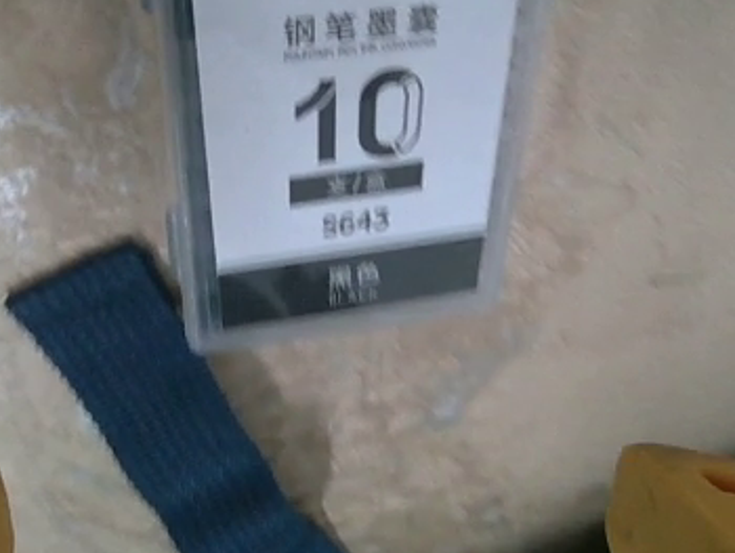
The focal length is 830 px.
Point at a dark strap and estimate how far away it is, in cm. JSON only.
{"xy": [103, 320], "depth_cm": 13.9}
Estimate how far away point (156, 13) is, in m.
0.110
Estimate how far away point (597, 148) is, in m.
0.145
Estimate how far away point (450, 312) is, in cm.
14.7
